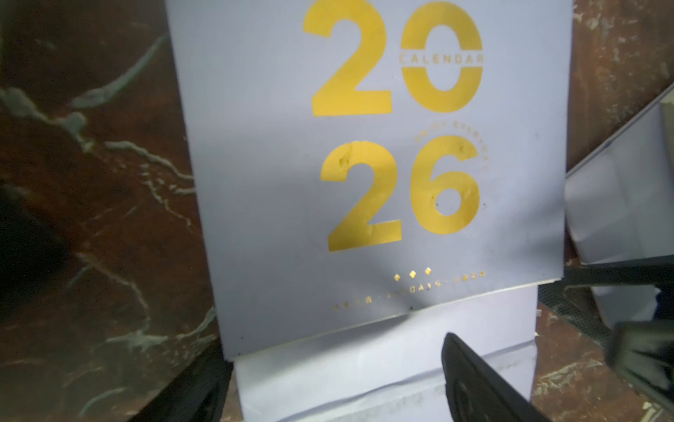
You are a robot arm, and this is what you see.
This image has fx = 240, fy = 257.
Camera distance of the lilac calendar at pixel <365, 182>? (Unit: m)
Approximately 0.087 m.

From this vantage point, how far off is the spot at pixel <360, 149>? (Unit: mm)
The depth is 85 mm.

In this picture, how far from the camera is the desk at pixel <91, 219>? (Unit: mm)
Maybe 82 mm.

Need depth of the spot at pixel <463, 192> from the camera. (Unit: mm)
About 96 mm.

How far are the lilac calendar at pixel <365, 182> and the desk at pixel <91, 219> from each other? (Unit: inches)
The distance is about 3.8 in.

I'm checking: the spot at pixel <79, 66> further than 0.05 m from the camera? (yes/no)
yes

